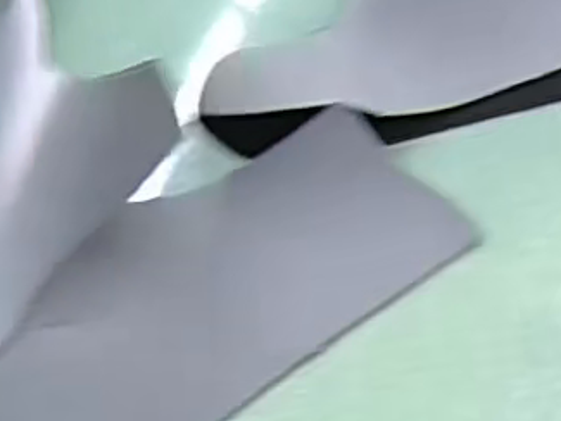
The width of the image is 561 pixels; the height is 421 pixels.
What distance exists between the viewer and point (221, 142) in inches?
18.93

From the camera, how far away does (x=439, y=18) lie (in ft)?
1.876

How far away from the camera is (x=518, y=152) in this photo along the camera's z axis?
1.648 feet

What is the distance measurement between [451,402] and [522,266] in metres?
0.084

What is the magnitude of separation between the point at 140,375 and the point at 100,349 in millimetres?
19

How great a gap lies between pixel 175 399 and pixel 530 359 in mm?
145

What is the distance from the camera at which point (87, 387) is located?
41.4 cm

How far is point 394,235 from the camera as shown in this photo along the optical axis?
468 millimetres

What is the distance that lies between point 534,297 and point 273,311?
0.115 meters

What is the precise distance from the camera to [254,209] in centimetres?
47.6

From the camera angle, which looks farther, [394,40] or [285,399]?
[394,40]

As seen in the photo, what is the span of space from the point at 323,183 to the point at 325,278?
0.048 meters

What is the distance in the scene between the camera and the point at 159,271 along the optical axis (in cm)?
45.5

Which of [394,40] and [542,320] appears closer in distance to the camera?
[542,320]

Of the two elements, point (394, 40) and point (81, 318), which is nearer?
point (81, 318)

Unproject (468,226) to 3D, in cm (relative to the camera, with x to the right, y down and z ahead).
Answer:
(8.7, 0.7, 45.9)

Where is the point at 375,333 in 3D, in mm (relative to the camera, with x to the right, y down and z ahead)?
(40, 51, 418)

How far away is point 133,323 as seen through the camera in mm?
438

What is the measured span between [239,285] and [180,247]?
1.23 inches

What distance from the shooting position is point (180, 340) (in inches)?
17.24

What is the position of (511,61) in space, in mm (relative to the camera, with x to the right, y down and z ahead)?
(129, -83, 555)
